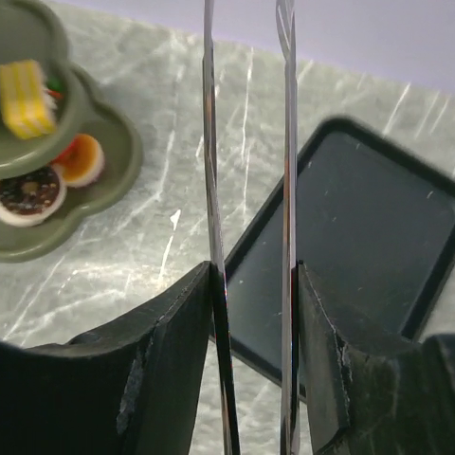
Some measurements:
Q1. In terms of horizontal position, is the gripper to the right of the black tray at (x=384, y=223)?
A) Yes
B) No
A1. B

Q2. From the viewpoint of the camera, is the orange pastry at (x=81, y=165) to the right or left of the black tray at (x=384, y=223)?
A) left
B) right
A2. A

